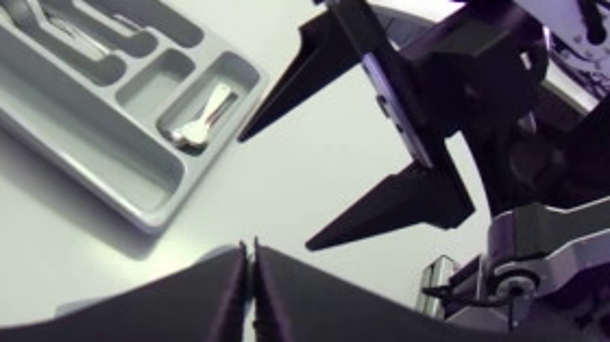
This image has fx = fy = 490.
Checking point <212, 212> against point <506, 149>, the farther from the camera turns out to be point <506, 149>.
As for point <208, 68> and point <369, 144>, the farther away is point <369, 144>.
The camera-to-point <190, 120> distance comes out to five hundred thirty-six millimetres.
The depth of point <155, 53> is five hundred twenty-four millimetres.
